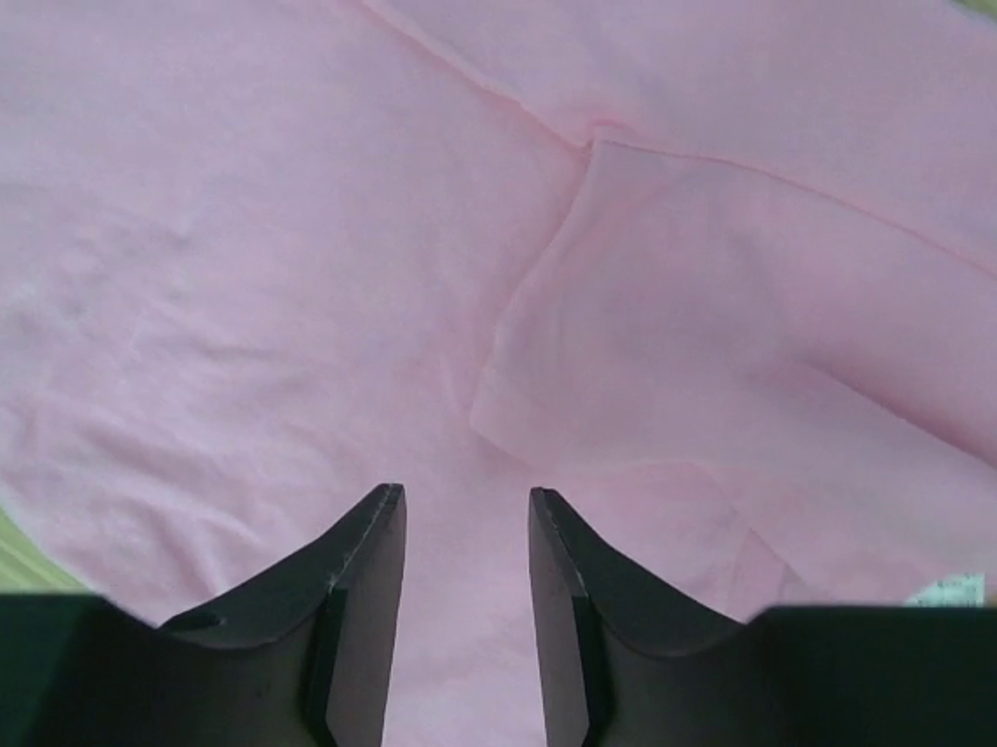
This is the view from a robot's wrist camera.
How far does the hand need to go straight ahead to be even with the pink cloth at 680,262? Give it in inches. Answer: 4.1
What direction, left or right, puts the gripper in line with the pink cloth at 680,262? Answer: right
